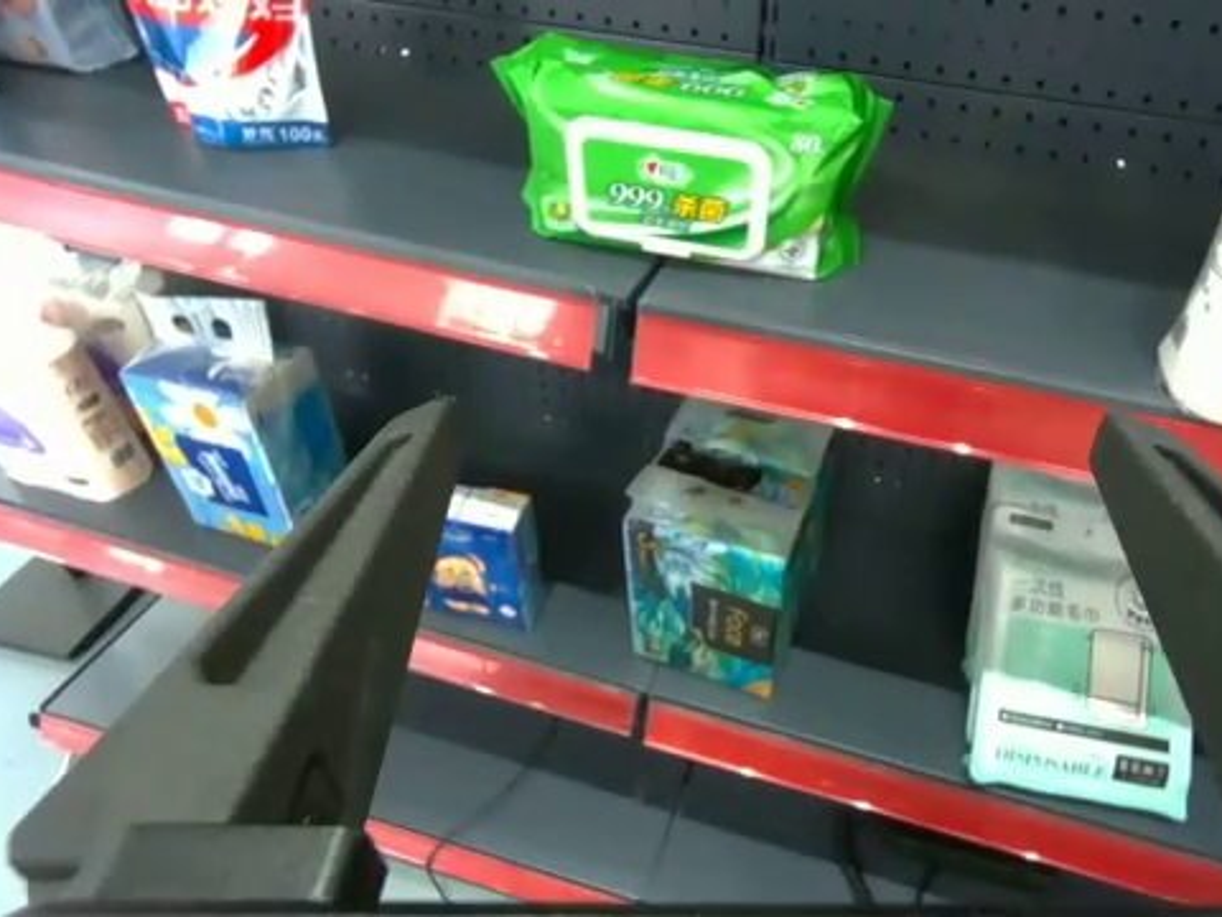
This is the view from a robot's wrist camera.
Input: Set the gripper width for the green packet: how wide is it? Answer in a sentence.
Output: Width-wise, the green packet comes in at 10.9cm.
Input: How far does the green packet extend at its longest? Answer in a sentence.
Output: The true length of the green packet, not its pixel size, is 18.0cm.
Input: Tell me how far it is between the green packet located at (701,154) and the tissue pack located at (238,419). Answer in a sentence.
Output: Measured point to point, the green packet located at (701,154) and the tissue pack located at (238,419) are 47.2cm apart.
